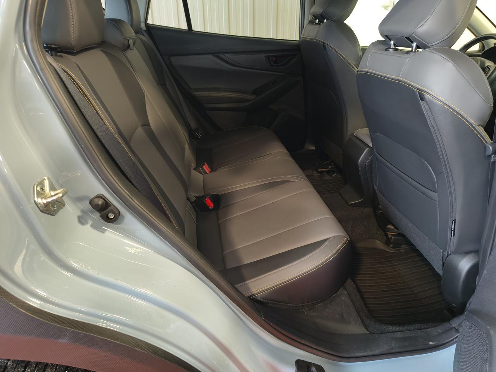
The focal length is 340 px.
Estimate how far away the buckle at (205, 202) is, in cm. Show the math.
Edge pixels: (191, 202), (220, 198)
Actual span ≈ 11.1 cm
Span in pixels = √((220 - 191)² + (202 - 198)²) = 29 px
Distance from the camera = focal length · actual span / span in pixels = 340 · 11.1 / 29 = 130.1 cm
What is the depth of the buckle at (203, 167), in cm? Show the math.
Edge pixels: (198, 172), (209, 165)
Actual span ≈ 6.0 cm
Span in pixels = √((209 - 198)² + (172 - 165)²) = 13 px
Distance from the camera = focal length · actual span / span in pixels = 340 · 6.0 / 13 = 156.9 cm
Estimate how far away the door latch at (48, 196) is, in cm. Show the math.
Edge pixels: (47, 176), (47, 214)
Actual span ≈ 6.8 cm
Span in pixels = 214 - 176 = 38 px
Distance from the camera = focal length · actual span / span in pixels = 340 · 6.8 / 38 = 60.8 cm
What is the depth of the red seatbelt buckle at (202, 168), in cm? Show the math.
Edge pixels: (198, 172), (209, 165)
Actual span ≈ 6.0 cm
Span in pixels = √((209 - 198)² + (172 - 165)²) = 13 px
Distance from the camera = focal length · actual span / span in pixels = 340 · 6.0 / 13 = 156.9 cm
